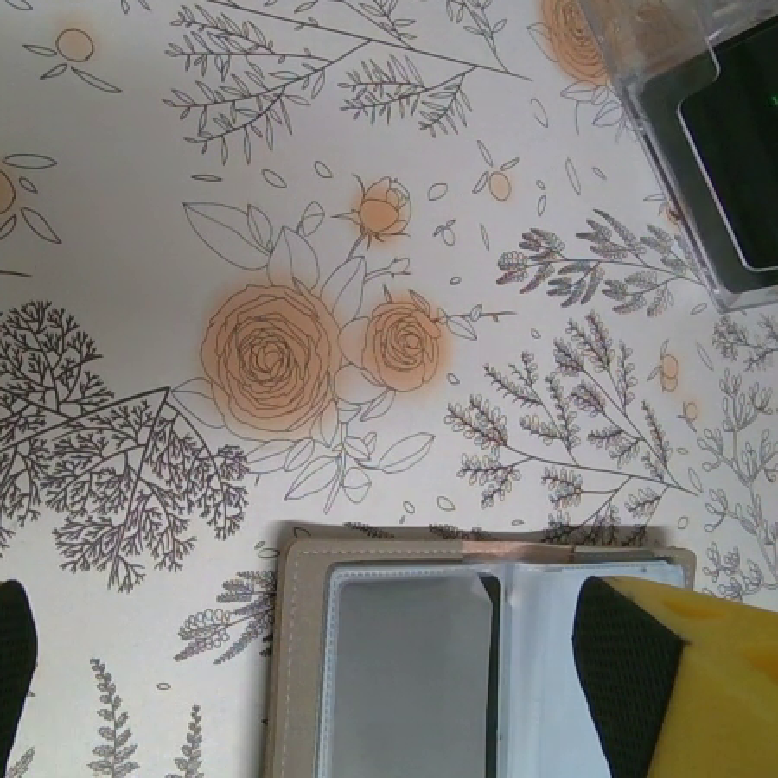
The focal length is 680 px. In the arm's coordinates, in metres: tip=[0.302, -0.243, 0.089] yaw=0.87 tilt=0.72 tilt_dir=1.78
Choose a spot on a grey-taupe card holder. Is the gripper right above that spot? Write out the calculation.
Grey-taupe card holder: pixel (424, 664)
Going straight down, the gripper lands at: (152, 538)
Offset right in the image ≈ 0.073 m
Offset up in the image ≈ -0.039 m
Image right, in the arm's axes = (cos(yaw), sin(yaw)) = (cos(0.87), sin(0.87)) = (0.645, 0.764)
Image up, in the arm's axes = (-sin(yaw), cos(yaw)) = (-0.764, 0.645)
Move = offset right * image right + offset up * image up = 0.073 * (0.645, 0.764) + (-0.039) * (-0.764, 0.645) = (0.077, 0.031) m
Goal = tip + move = (0.302, -0.243) + (0.077, 0.031) = (0.379, -0.212) m
Length of the move = sqrt(0.077^2 + 0.031^2) = 0.083 m
Lined up (within 0.02 m)? 0.083 >= 0.02, so no
